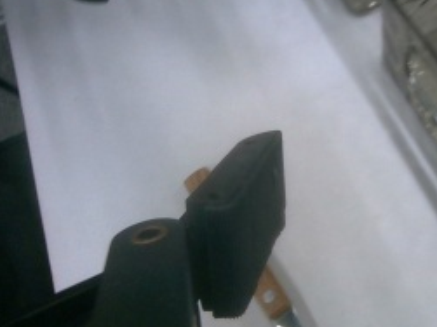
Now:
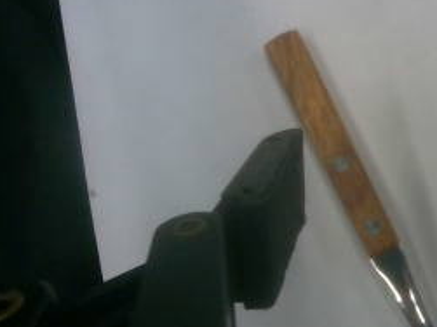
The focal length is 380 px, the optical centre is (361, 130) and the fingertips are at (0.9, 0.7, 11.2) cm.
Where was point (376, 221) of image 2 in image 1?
[272, 292]
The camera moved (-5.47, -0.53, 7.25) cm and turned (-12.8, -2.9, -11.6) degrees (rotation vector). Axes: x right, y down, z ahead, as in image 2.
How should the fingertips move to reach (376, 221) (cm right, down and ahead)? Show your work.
Match in image 1: (272, 292)
Lens distortion: small
Corrected for the turn = (272, 292) rotated by (12.8, 2.9, 11.6) degrees = (276, 181)
Parallax in x = 276 − 376 = -100 px
Pixels from centre = 276 − 361 = -85 px
Depth = (focal length × move right − pixels from centre × move ahead) ÷ parallax = (380 × (-5.47) − (-85) × 7.25) ÷ (-100) = (-2078.6 − (-616.25)) ÷ (-100) = -1462.35 ÷ (-100) = 14.6 cm
Right of the camera = (x − centre x) × depth ÷ focal length = (376 − 361) × 14.6 ÷ 380 = 0.6 cm
Down from the camera = (y − centre y) × depth ÷ focal length = (221 − 130) × 14.6 ÷ 380 = 3.5 cm
From the fingertips = (right, down, depth) − fingertips = (0.6, 3.5, 14.6) − (0.9, 0.7, 11.2) = (-0.3, 2.8, 3.4) cm
Between the fingers? no
